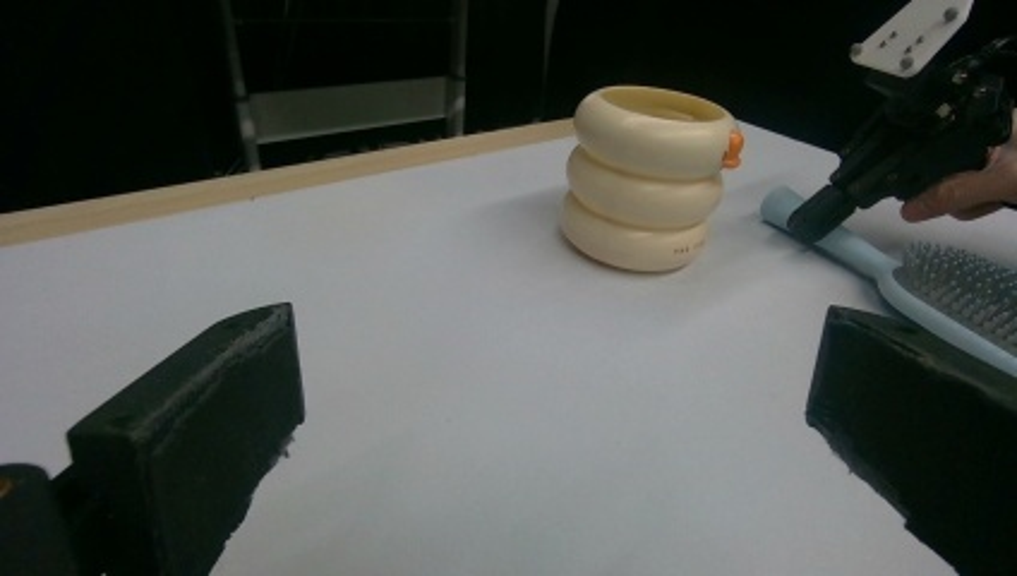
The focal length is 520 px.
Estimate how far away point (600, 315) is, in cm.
29.9
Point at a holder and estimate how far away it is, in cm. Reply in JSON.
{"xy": [648, 181], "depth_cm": 30.3}
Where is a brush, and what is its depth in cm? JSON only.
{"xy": [948, 282], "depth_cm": 32.3}
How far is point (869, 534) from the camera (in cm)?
19.8
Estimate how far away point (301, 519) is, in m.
0.180
